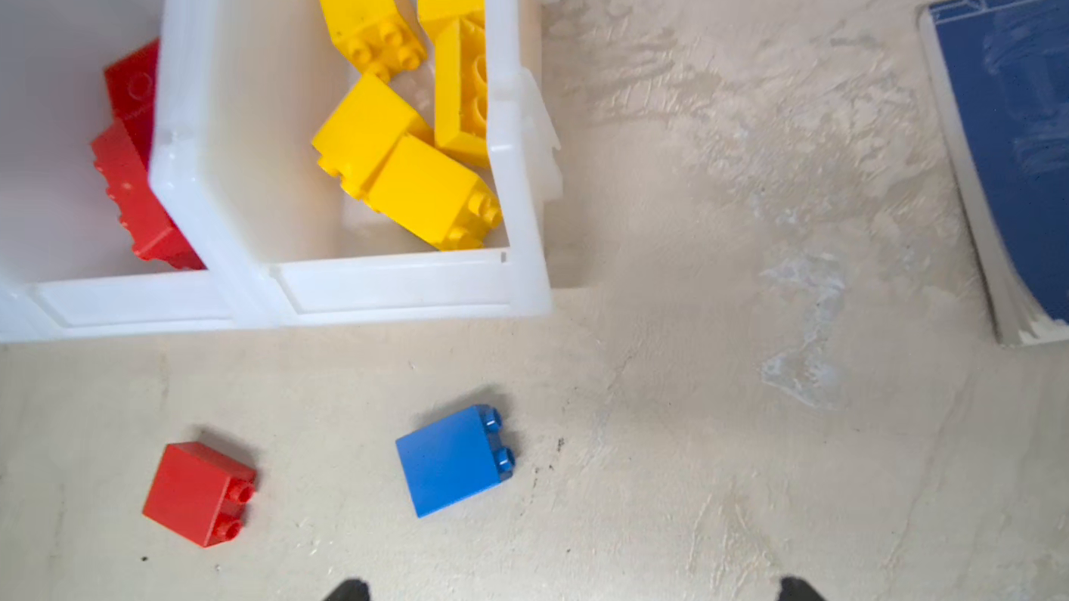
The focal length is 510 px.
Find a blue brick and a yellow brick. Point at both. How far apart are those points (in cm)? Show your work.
Blue brick: at (457, 459), depth: about 20.8 cm
Yellow brick: at (367, 8), depth: about 22.0 cm
Difference in the image plane: about 18.3 cm
Depth difference = 22.0 - 20.8 = 1.2 cm
Total distance = sqrt(difference in the image plane^2 + depth difference^2) = sqrt(18.3^2 + 1.2^2) = 18.3 cm
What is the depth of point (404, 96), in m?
0.247
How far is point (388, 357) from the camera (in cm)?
23.7
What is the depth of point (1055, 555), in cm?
17.8
